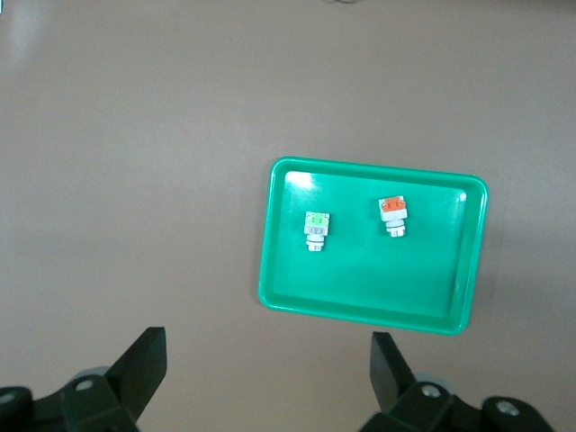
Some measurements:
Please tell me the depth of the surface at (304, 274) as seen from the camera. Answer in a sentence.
I'd say 593 mm.
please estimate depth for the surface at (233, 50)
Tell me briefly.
577 mm.
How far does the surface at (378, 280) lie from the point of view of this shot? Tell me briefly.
Roughly 579 mm.
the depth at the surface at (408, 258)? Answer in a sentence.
It's about 571 mm away.
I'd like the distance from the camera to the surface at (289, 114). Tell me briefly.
Somewhere near 575 mm.
